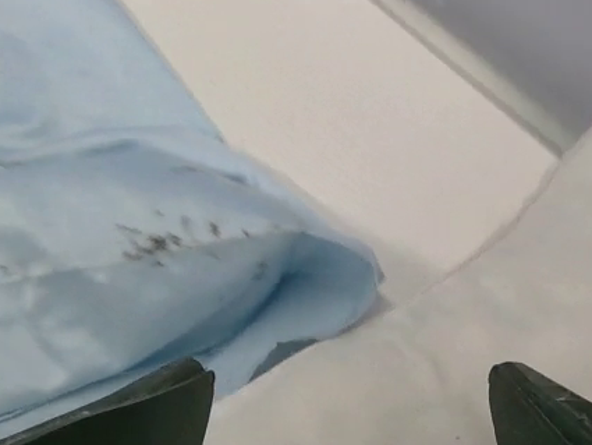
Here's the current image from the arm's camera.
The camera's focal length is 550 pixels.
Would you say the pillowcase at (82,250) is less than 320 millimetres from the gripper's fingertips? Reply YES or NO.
YES.
